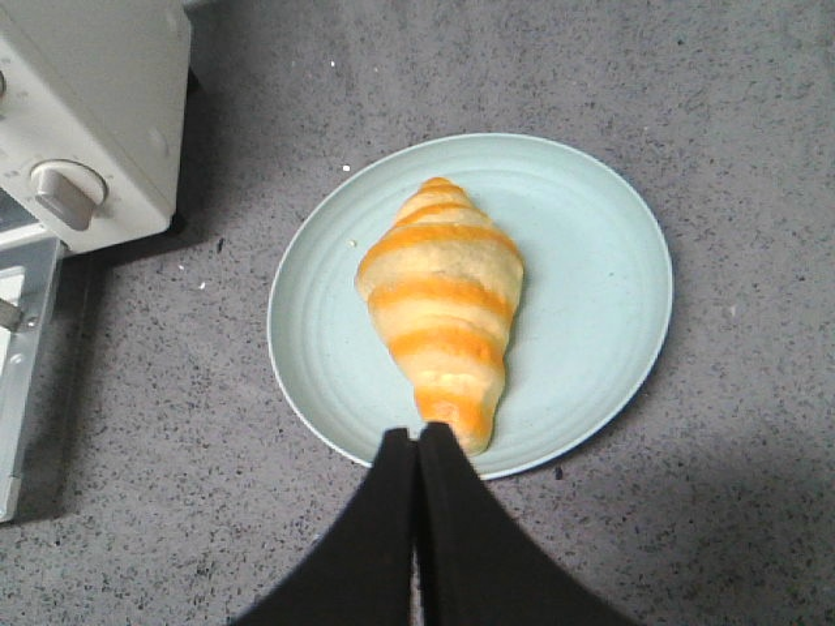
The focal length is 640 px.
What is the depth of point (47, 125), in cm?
30.7
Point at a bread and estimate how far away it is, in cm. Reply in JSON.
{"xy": [439, 283], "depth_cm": 29.5}
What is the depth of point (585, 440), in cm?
28.9
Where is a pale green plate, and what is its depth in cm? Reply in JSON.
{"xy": [592, 320], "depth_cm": 31.5}
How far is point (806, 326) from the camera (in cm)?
29.4
